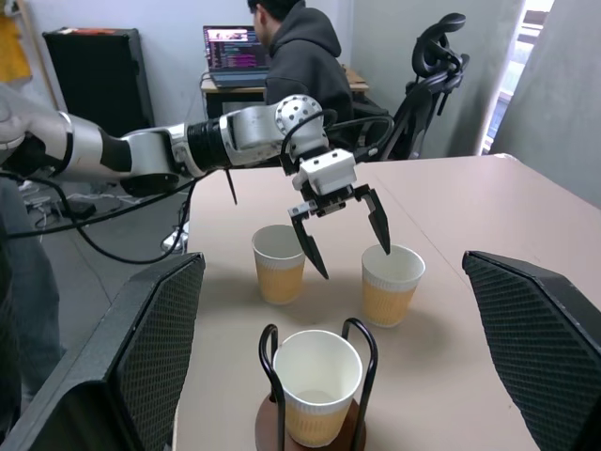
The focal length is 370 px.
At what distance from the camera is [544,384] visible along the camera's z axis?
0.236ft

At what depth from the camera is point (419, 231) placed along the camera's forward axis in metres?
0.629

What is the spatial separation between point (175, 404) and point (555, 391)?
75 mm

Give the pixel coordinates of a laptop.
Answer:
[230, 52]

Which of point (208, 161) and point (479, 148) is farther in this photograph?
point (479, 148)

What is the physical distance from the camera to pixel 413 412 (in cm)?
36.1

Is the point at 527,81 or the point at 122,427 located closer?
the point at 122,427

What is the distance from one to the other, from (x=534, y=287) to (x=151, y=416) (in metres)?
0.079

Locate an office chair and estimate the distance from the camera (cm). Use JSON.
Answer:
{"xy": [433, 70], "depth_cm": 97.3}

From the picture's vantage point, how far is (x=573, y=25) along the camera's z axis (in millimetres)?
925

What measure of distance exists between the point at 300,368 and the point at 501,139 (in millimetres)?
1155

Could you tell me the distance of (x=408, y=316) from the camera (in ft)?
1.532

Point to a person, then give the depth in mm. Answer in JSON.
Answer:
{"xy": [296, 61], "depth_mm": 1134}

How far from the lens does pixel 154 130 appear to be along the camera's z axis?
0.449m

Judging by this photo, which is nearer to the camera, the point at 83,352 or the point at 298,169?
the point at 83,352

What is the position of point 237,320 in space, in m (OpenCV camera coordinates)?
(-0.071, 0.116, 0.454)

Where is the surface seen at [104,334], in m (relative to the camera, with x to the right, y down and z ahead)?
(-0.033, 0.019, 0.064)

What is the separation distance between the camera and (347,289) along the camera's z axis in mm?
501

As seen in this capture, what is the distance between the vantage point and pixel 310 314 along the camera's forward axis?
0.466 meters

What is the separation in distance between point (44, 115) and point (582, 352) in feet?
1.381
